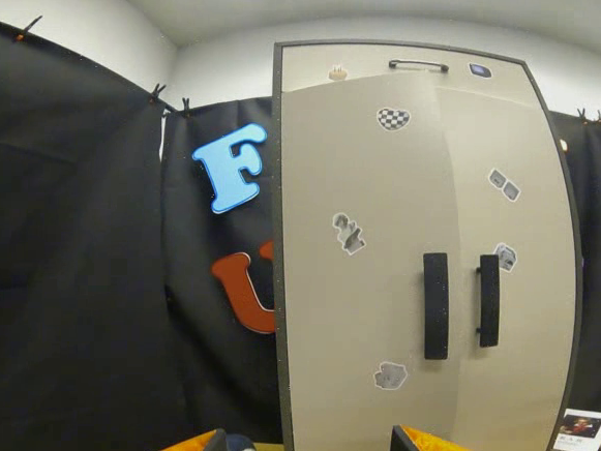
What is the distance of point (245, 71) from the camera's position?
5.153 feet

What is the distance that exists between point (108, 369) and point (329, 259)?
734 mm

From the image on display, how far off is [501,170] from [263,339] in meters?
0.930

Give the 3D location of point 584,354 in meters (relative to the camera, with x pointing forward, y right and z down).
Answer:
(0.766, 1.003, 0.443)

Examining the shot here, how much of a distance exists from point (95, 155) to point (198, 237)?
18.61 inches

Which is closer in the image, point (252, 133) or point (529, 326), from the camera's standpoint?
point (529, 326)

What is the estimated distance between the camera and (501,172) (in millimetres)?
378

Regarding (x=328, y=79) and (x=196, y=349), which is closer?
(x=328, y=79)

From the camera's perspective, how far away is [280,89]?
1.747 feet

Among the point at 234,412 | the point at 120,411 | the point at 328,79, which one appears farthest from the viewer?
the point at 234,412

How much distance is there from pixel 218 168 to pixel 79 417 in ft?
3.175

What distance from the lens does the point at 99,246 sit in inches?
30.98

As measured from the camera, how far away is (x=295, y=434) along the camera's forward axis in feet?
1.383

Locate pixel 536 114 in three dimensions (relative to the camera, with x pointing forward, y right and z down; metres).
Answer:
(0.431, 0.383, -0.241)

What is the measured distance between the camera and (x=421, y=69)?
1.667 ft

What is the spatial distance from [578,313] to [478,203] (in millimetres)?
288

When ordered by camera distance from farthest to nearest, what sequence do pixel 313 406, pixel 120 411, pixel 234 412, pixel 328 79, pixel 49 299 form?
pixel 234 412 → pixel 120 411 → pixel 49 299 → pixel 328 79 → pixel 313 406

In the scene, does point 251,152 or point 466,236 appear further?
point 251,152

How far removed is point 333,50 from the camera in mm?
540

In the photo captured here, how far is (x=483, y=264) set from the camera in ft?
1.042

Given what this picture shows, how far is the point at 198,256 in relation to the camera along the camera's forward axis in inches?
42.75

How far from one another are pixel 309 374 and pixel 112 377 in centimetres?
65.3

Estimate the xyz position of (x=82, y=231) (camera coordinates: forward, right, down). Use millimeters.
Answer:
(736, -562, -14)
